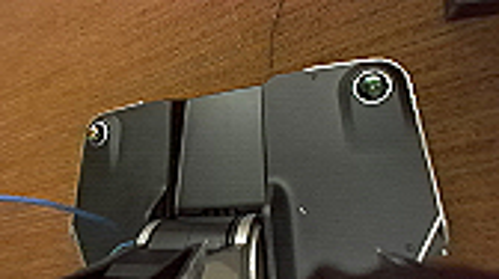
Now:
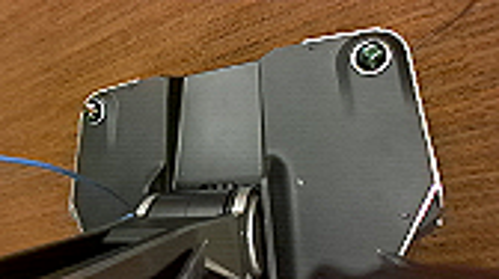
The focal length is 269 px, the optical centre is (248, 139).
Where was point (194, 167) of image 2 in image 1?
[196, 193]
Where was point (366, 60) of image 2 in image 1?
[368, 90]
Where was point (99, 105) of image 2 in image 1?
[102, 126]
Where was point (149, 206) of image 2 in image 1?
[150, 236]
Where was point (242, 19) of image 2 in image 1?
[244, 43]
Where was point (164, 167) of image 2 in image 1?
[165, 194]
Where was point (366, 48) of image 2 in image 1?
[367, 78]
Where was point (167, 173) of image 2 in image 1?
[168, 200]
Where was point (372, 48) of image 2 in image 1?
[373, 78]
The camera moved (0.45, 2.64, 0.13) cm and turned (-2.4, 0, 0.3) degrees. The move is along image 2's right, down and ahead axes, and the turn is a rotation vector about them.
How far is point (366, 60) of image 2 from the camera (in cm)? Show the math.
Match in image 1: (368, 90)
Lens distortion: small
Corrected for the turn = (368, 90) rotated by (2.4, 0, -0.3) degrees = (369, 78)
Disparity in y = 78 - 60 = 18 px
Pixels from centre = 78 - 139 = -61 px
Depth = (focal length * move down - pixels from centre * move ahead) / disparity = (269 * 2.64 - (-61) * 0.13) / 18 = (710.16 - (-7.93)) / 18 = 718.09 / 18 = 39.9 cm
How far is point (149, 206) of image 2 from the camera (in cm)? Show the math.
Match in image 1: (150, 236)
Lens distortion: small
Corrected for the turn = (150, 236) rotated by (2.4, 0, -0.3) degrees = (152, 224)
Disparity in y = 224 - 206 = 18 px
Pixels from centre = 224 - 139 = 85 px
Depth = (focal length * move down - pixels from centre * move ahead) / disparity = (269 * 2.64 - 85 * 0.13) / 18 = (710.16 - 11.05) / 18 = 699.11 / 18 = 38.8 cm
